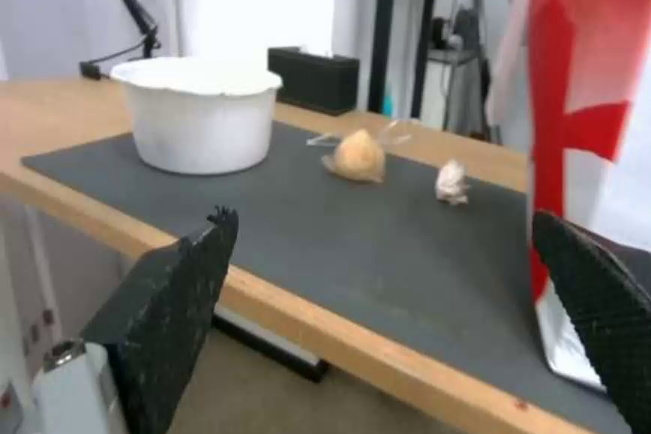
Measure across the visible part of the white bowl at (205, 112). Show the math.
Actual span ≈ 18.8 cm
Edges: (132, 122), (274, 104)
Apparent span = sqrt((274 - 132)^2 + (122 - 104)^2) = 143 px
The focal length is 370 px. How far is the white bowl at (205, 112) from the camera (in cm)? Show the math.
Depth = focal length * actual span / apparent span = 370 * 18.8 / 143 = 48.6 cm
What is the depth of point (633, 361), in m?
0.082
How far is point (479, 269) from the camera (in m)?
0.399
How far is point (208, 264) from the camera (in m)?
0.104
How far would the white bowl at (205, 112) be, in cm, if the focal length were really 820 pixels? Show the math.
Depth = focal length * actual span / apparent span = 820 * 18.8 / 143 = 107.8 cm
